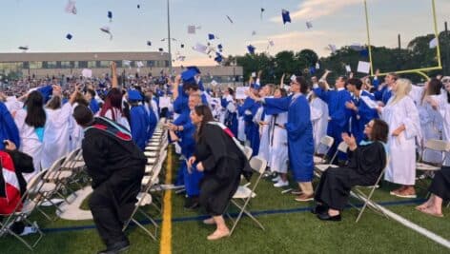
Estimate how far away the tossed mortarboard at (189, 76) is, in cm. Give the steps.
Edges: (181, 74), (196, 74)
Physical span ~ 25.6 cm
Apparent span = 196 - 181 = 15 px
Focal length ~ 420 px
Distance from the camera = focal length * physical span / apparent span = 420 * 25.6 / 15 = 716.8 cm
